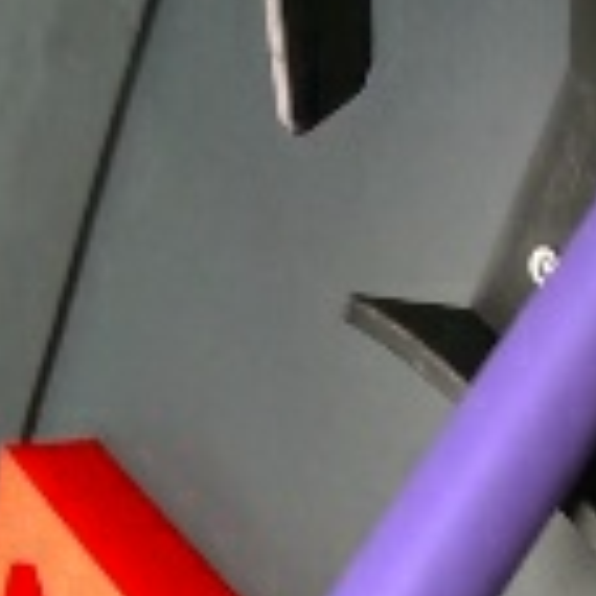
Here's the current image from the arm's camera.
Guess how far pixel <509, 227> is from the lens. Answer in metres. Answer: 0.28
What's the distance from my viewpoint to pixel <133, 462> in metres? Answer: 0.42
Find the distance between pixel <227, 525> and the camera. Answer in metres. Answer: 0.38
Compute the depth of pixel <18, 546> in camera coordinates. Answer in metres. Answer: 0.39
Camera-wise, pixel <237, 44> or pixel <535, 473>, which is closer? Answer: pixel <535, 473>
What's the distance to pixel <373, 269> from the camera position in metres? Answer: 0.33
